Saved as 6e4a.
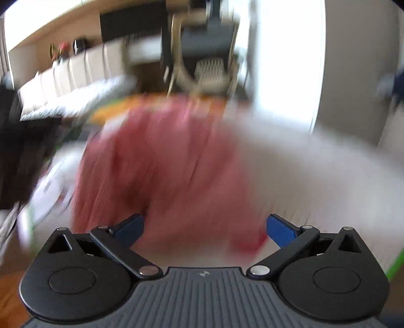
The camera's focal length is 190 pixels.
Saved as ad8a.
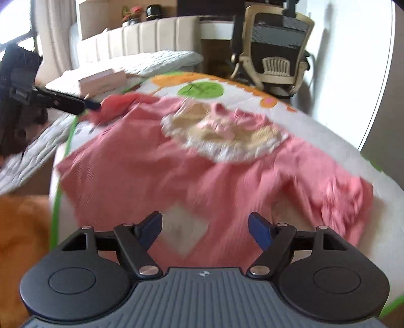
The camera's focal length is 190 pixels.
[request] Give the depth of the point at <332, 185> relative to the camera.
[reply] 0.21 m.
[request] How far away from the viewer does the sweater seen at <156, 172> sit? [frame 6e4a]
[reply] The depth is 0.19 m.
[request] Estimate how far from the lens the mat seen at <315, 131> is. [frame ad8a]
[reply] Somewhere near 0.35 m.
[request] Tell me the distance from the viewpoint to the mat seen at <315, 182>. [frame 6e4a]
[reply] About 0.25 m from the camera.
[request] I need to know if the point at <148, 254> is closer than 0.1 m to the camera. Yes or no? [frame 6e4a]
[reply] No
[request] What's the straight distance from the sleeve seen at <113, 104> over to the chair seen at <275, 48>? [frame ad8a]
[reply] It's about 1.05 m.
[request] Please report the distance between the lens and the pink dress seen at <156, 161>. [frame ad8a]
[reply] 0.26 m or so.
